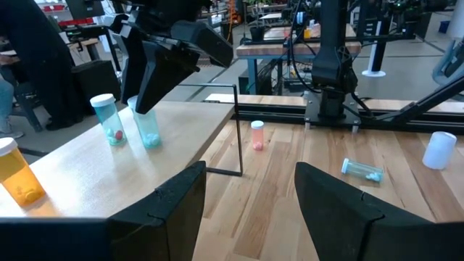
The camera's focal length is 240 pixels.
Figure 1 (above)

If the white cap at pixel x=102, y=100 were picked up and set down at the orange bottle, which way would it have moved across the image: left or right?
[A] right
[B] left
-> [B] left
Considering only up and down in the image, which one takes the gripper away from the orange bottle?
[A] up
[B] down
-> [A] up
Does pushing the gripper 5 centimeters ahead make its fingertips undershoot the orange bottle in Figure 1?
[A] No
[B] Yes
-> [B] Yes
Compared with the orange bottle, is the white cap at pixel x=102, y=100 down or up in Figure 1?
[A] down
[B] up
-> [B] up
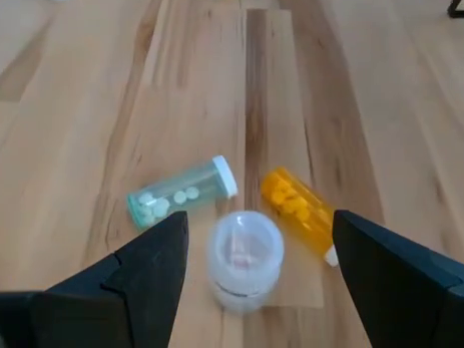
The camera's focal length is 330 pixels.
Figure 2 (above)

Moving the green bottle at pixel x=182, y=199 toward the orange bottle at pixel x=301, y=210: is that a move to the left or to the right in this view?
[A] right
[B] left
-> [A] right
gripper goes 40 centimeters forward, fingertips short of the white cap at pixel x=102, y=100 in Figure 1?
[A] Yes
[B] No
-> [B] No
